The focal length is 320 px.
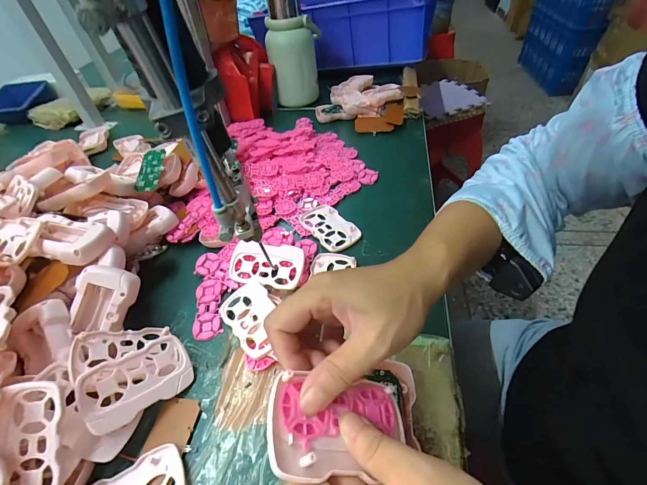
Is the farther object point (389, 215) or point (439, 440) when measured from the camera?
point (389, 215)

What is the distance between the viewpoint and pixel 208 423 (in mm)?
287

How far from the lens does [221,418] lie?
29.0cm

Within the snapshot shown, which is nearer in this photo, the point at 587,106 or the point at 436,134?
the point at 587,106

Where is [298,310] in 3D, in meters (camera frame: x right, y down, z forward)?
(-0.015, 0.042, 0.195)

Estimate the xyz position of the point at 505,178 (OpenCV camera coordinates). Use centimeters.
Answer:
(16.3, -5.7, 28.1)

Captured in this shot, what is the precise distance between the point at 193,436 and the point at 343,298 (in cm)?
20.4

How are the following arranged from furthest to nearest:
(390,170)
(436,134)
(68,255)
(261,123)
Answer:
(436,134), (261,123), (390,170), (68,255)

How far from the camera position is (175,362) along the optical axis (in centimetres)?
31.2

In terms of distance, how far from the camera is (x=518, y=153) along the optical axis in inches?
11.83

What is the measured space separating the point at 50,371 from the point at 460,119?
125.7 centimetres

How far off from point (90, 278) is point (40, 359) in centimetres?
8.3

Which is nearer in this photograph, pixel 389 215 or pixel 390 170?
pixel 389 215

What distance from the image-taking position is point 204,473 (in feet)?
0.858

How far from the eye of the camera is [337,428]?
0.185 metres

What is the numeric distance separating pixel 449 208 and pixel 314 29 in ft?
1.861

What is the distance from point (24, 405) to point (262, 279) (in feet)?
0.718

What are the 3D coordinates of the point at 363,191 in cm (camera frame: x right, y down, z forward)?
(6.5, -8.2, 50.5)

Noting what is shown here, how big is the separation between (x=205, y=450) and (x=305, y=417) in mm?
150

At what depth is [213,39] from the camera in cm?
55.1

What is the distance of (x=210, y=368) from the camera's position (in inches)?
12.71

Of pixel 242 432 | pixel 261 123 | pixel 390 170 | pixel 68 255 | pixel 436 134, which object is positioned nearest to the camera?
pixel 242 432

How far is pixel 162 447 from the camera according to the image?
271 millimetres
